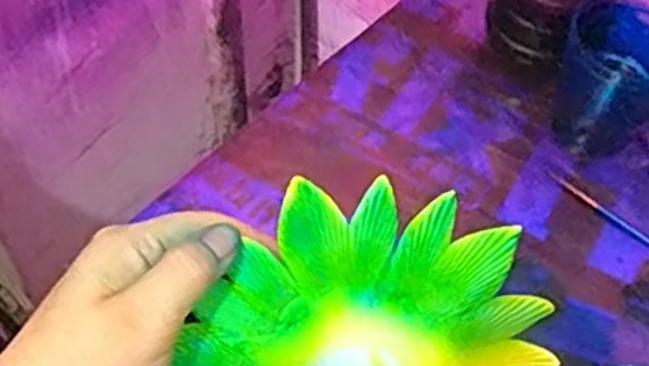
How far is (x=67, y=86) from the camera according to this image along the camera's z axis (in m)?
0.647

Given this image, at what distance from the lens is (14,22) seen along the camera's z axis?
563mm

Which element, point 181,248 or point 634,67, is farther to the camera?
point 634,67

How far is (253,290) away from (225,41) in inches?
16.46

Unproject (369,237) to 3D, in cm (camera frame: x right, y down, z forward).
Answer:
(1.8, 2.2, 32.4)

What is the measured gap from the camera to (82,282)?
0.954ft

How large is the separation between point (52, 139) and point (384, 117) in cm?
29.9

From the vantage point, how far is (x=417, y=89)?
56.2cm

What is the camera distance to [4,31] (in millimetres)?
562

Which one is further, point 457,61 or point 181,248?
point 457,61

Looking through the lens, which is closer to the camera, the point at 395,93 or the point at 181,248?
the point at 181,248

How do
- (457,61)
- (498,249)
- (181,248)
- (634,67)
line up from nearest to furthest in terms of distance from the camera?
(181,248)
(498,249)
(634,67)
(457,61)

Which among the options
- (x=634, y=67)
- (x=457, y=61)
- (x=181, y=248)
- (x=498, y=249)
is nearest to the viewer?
(x=181, y=248)

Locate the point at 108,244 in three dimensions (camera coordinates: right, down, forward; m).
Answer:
(-0.081, 0.023, 0.301)

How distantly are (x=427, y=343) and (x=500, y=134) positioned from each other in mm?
242

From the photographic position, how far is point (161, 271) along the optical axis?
0.960 ft

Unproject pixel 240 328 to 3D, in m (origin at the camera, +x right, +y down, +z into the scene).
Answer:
(-0.035, 0.060, 0.327)

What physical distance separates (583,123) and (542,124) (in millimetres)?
26

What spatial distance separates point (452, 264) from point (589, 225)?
0.681 ft

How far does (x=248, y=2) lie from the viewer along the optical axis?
793 mm

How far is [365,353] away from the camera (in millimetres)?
337

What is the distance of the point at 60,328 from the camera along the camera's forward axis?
28.3 centimetres

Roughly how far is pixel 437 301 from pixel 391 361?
0.032 meters
